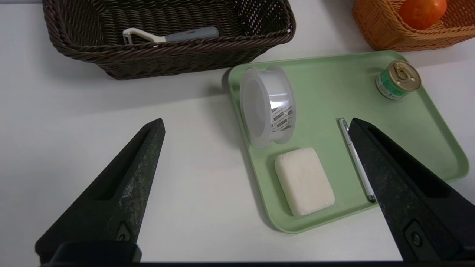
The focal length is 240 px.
Prompt: Please tell me the depth of the tray at [332, 81] as seen from the camera. (in centimetres) Tell me briefly.
Response: Around 43.3 cm.

Prompt: How wide do my fingers need to spread to hold the soap at [299, 169] (centimetres)? Tell me briefly.
Response: roughly 6.2 cm

Prompt: How much distance separates the camera from the soap at [299, 169] (centimetres)? Tell me briefly.
Response: Approximately 32.5 cm.

Prompt: Measure how far the pen at [342, 123] and the soap at [299, 169] are from each other. (in centimetres) Tell me briefly.
Response: 13.2 cm or so.

